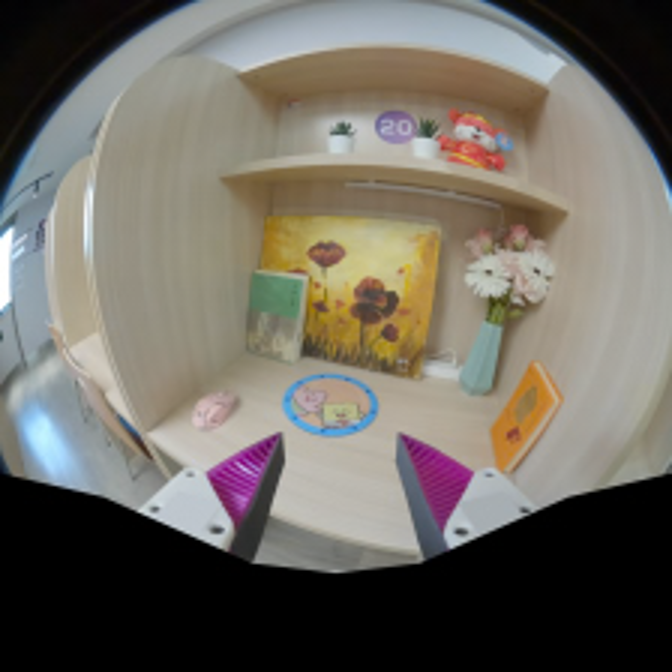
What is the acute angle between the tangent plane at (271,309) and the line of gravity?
About 14 degrees
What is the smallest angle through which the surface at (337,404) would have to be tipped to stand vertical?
About 90 degrees
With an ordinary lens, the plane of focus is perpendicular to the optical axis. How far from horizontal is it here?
About 64 degrees
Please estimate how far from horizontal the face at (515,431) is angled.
About 83 degrees
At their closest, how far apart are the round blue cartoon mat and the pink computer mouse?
About 10 centimeters
